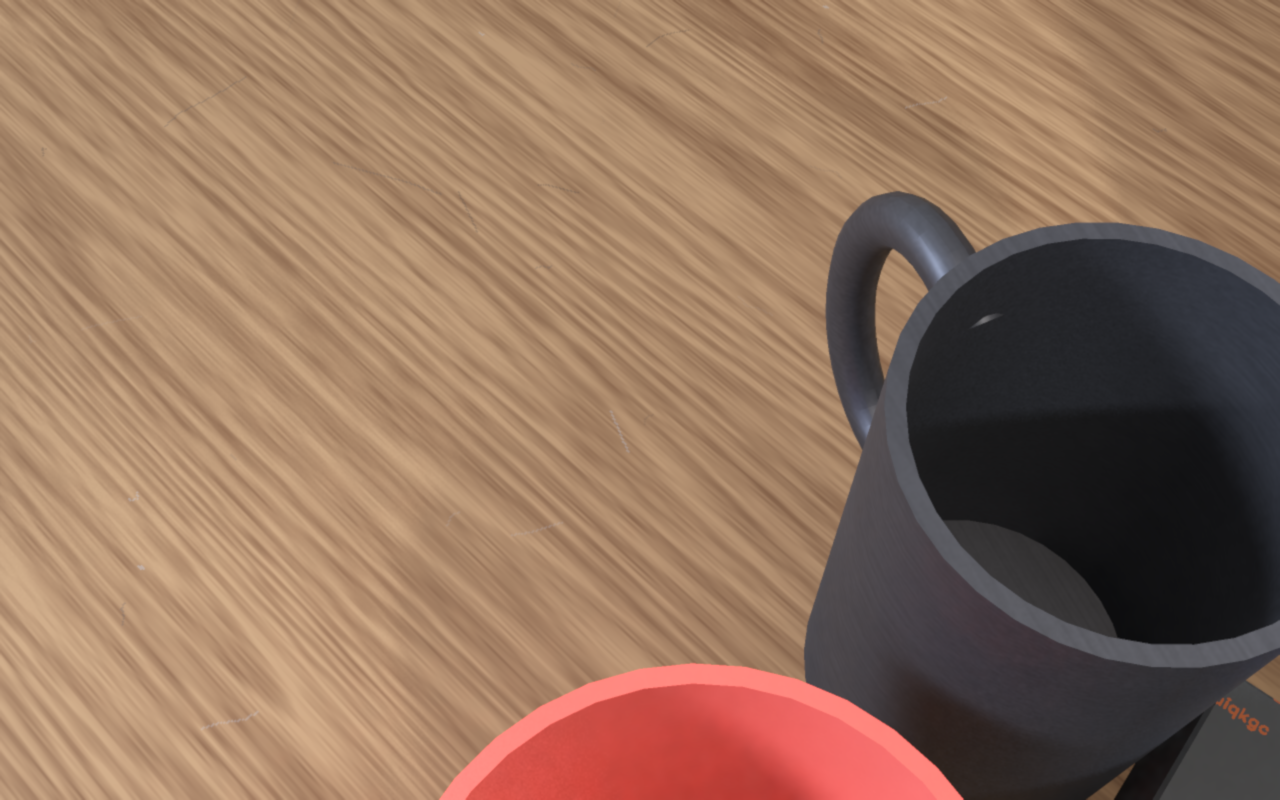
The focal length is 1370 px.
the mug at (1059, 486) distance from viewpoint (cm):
27
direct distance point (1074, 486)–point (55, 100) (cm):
27
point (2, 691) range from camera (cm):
29
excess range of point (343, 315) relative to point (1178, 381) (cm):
10
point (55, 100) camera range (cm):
36
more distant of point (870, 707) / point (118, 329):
point (118, 329)
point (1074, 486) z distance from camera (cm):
27
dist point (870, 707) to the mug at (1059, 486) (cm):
7
